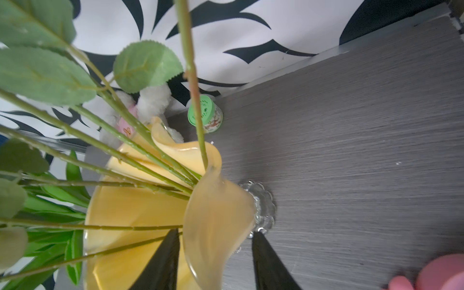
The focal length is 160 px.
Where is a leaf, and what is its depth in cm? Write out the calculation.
Pixel: (147, 64)
Edges: (114, 73), (176, 55)
Apparent size = √((176 - 114)² + (73 - 55)²) = 65 px
True size ≈ 4.4 cm
Depth = focal length × true size / apparent size = 160 × 4.4 / 65 = 10.8 cm
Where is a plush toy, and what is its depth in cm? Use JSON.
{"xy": [153, 101], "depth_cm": 36.7}
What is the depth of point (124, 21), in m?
0.267
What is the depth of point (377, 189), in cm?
21.9
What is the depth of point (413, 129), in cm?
21.6
